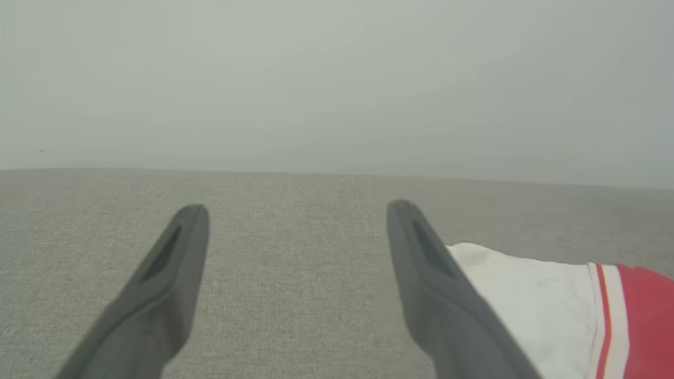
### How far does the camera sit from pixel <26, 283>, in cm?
30.3 cm

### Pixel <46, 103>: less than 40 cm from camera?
no

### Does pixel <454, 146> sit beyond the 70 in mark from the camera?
no

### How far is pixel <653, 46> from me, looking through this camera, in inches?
26.0 in

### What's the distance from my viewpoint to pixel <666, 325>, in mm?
280 mm

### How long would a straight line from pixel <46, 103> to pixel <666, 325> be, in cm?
73.4 cm

